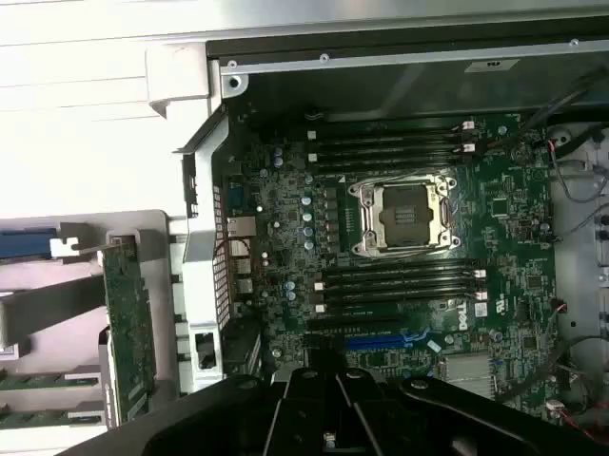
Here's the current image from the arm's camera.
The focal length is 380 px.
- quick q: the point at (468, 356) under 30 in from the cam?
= yes
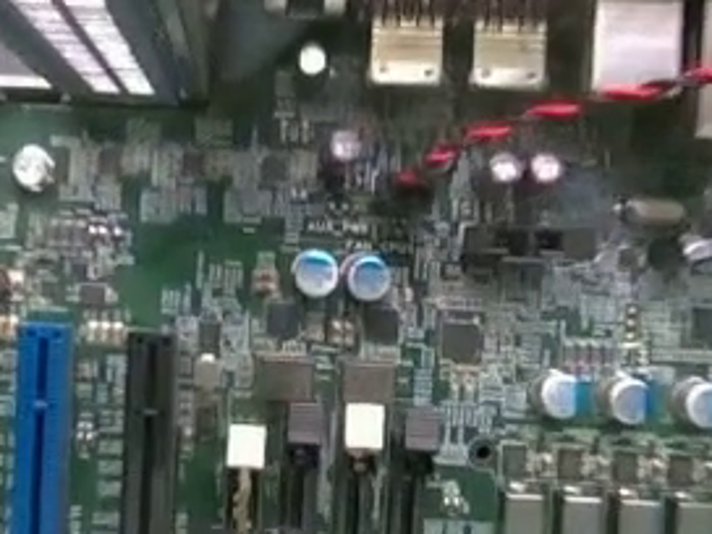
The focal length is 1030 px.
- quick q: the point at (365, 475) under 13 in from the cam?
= yes
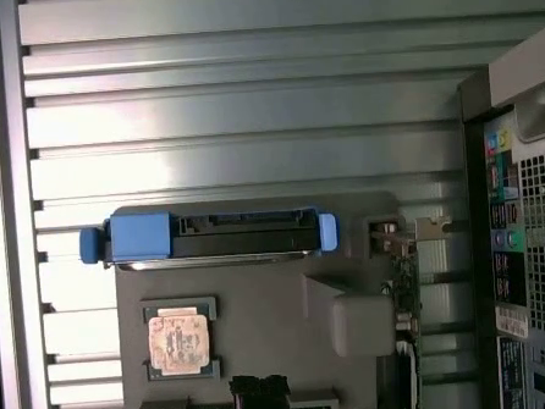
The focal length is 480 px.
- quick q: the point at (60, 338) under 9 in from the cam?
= no
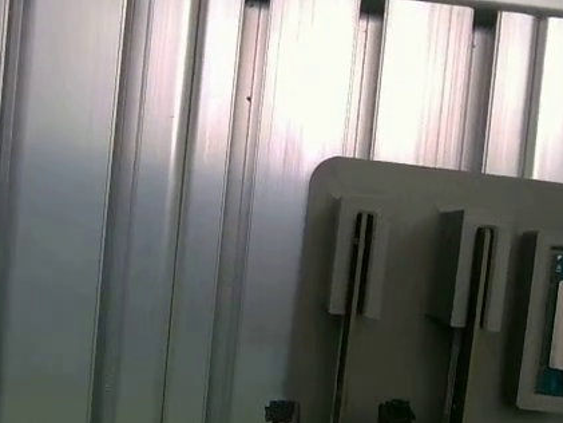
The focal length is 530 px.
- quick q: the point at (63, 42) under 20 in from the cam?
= yes
